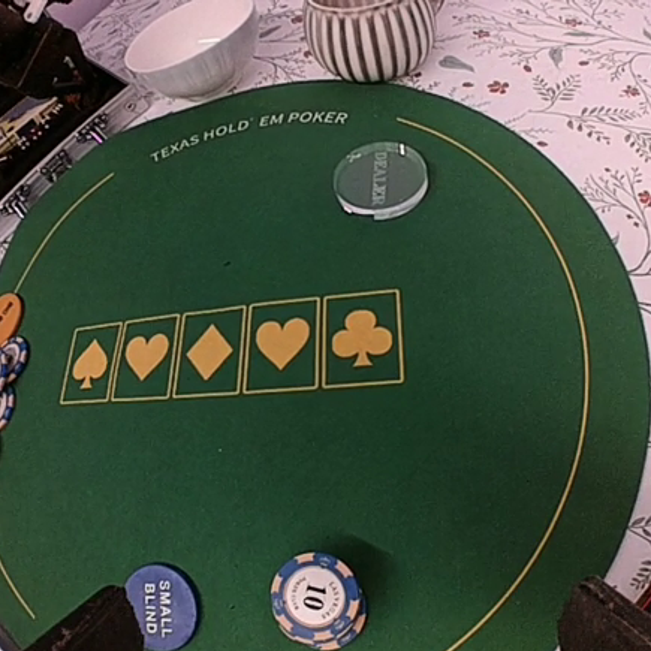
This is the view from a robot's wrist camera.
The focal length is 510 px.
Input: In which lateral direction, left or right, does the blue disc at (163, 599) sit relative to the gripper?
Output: Left, that's it.
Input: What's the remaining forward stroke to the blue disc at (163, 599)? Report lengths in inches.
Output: Estimated 3.8 in.
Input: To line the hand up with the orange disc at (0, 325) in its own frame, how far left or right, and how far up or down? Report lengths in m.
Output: Aligning the claw with the orange disc at (0, 325) in the tool frame takes 0.271 m to the left and 0.036 m down.
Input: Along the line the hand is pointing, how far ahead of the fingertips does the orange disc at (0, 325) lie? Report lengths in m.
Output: Close to 0.258 m.
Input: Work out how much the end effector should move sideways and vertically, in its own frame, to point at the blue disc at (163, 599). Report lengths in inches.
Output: The sideways and vertical offset from the gripper's axis to the blue disc at (163, 599) is 3.7 in to the left and 5.0 in down.
